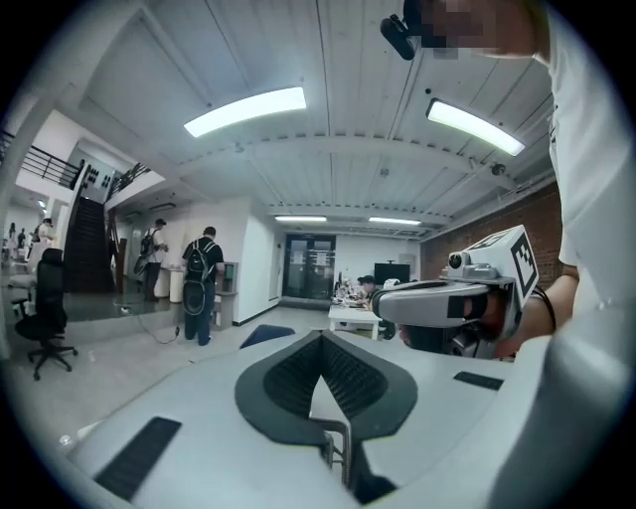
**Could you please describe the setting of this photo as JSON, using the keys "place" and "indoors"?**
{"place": "open office or workshop space", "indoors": true}

**how far apart the backpack at (198,261) and the point at (352,257)
Use feet. Reply in plain English.**
Measured in 3D, the distance from the backpack at (198,261) to the point at (352,257) is 13.7 feet.

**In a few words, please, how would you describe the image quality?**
Wide fisheye view, slightly soft, dark corners

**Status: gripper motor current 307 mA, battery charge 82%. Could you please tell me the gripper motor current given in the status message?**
307 mA

**Need the farther of the point at (321,174) and the backpack at (198,261) from the camera. Reply in plain English.**
Comparing the point at (321,174) with the backpack at (198,261), the object at greater depth is the point at (321,174).

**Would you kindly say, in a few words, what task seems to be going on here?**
Handling or demonstrating hand-held grippers

